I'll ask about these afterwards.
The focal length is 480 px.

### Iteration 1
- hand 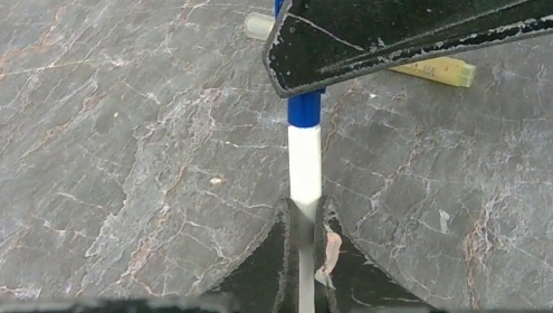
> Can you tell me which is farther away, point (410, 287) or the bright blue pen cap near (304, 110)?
point (410, 287)
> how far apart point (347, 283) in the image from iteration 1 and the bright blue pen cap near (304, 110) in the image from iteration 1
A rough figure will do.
around 58 millimeters

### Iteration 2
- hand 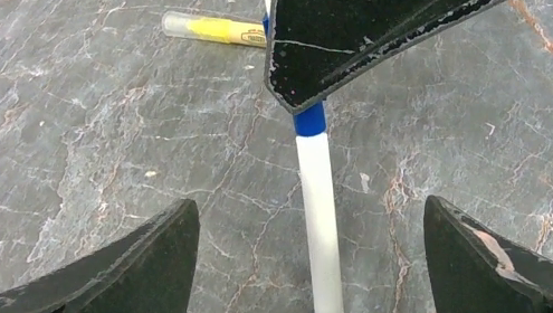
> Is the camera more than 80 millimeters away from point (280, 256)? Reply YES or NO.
YES
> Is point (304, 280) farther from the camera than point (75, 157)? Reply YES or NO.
NO

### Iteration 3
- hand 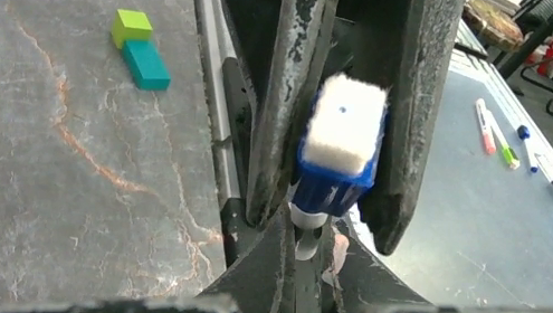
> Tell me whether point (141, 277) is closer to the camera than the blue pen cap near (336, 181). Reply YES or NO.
NO
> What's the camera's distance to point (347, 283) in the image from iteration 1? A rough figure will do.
around 83 millimeters

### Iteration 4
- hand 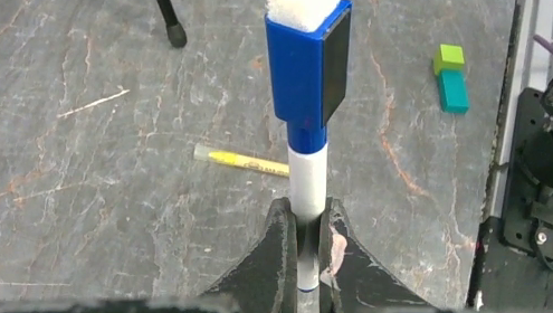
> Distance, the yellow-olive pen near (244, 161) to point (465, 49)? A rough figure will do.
around 306 millimeters
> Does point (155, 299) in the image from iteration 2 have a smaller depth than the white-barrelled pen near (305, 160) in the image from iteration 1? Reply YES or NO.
YES
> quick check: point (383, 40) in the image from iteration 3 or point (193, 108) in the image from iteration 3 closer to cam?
point (383, 40) in the image from iteration 3
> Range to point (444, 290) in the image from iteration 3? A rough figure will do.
around 415 millimeters
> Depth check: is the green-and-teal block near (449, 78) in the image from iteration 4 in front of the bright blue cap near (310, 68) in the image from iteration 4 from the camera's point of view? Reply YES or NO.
NO
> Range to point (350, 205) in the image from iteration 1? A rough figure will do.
around 189 millimeters
